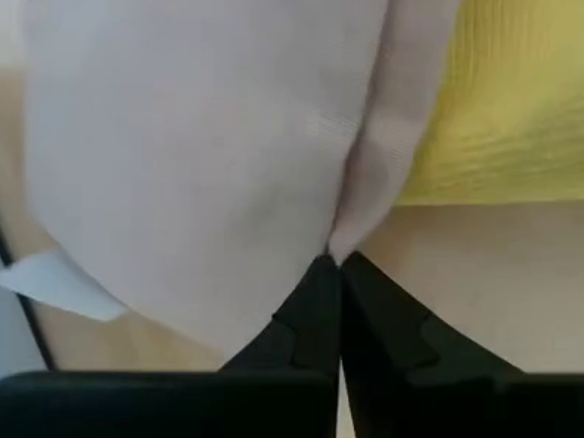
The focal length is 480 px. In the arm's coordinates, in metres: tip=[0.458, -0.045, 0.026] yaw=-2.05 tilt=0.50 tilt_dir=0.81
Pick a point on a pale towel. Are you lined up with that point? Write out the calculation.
Pale towel: at (207, 145)
Going straight down, the gripper lands at: (377, 246)
Error right in the image ≈ -0.048 m
Error up in the image ≈ 0.027 m
Image right, in the arm's axes = (cos(yaw), sin(yaw)) = (cos(-2.05), sin(-2.05)) = (-0.461, -0.887)
Image up, in the arm's axes = (-sin(yaw), cos(yaw)) = (0.887, -0.461)
Move = error right × image right + error up × image up = -0.048 × (-0.461, -0.887) + 0.027 × (0.887, -0.461) = (0.046, 0.030) m
Target = tip + move = (0.458, -0.045) + (0.046, 0.030) = (0.504, -0.015) m
Length of the move = √(0.046² + 0.030²) = 0.055 m
Lined up (within 0.02 m)? 0.055 ≥ 0.02, so no
